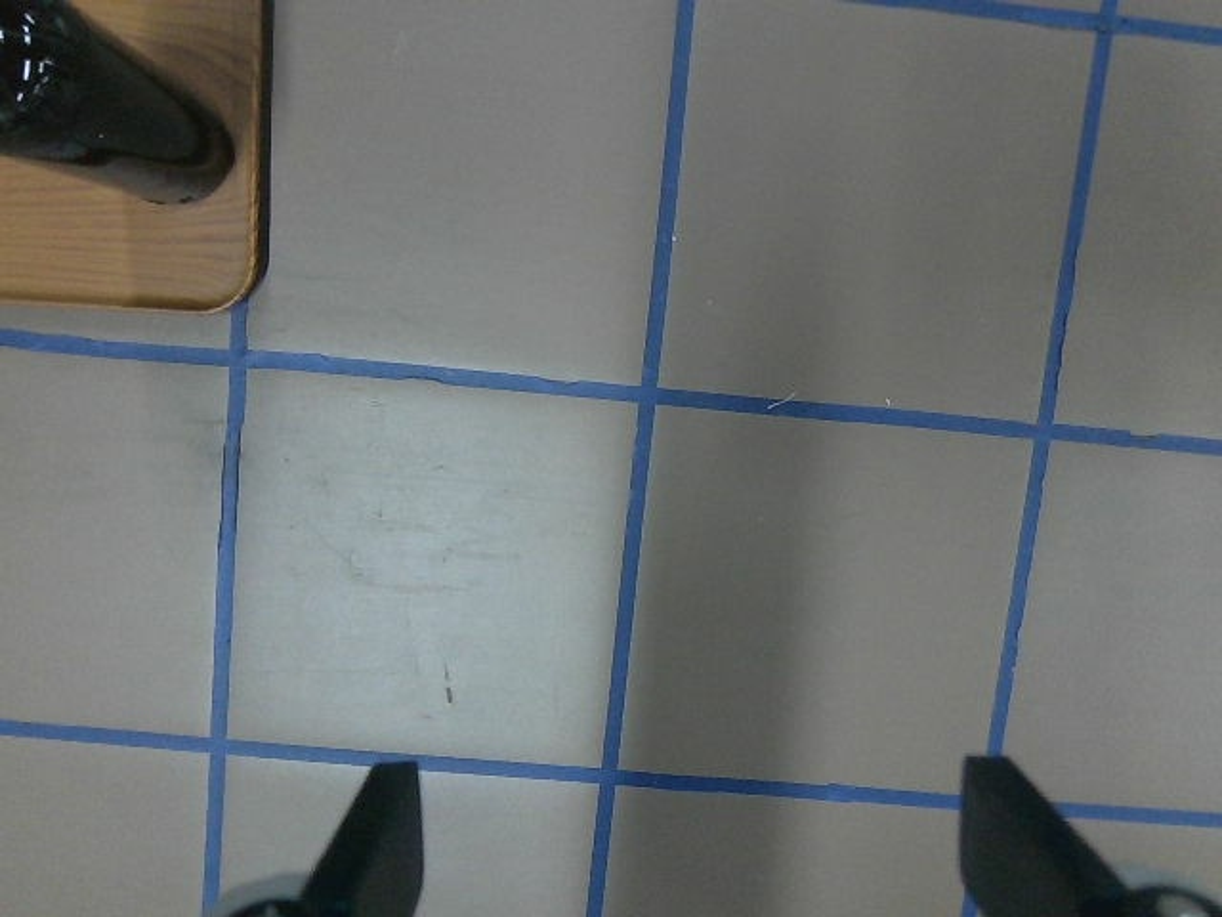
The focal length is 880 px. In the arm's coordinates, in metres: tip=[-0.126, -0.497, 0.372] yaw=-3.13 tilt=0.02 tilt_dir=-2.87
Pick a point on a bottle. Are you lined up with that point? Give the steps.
Bottle: at (86, 109)
Where the gripper would land: (623, 495)
Offset right in the image ≈ -0.225 m
Offset up in the image ≈ 0.185 m
Image right, in the arm's axes = (cos(yaw), sin(yaw)) = (cos(-3.13), sin(-3.13)) = (-1.000, -0.012)
Image up, in the arm's axes = (-sin(yaw), cos(yaw)) = (0.012, -1.000)
Move = offset right * image right + offset up * image up = -0.225 * (-1.000, -0.012) + 0.185 * (0.012, -1.000) = (0.227, -0.182) m
Goal = tip + move = (-0.126, -0.497) + (0.227, -0.182) = (0.101, -0.679) m
Length of the move = sqrt(0.227^2 + (-0.182)^2) = 0.291 m
Lined up (within 0.02 m)? 0.291 >= 0.02, so no
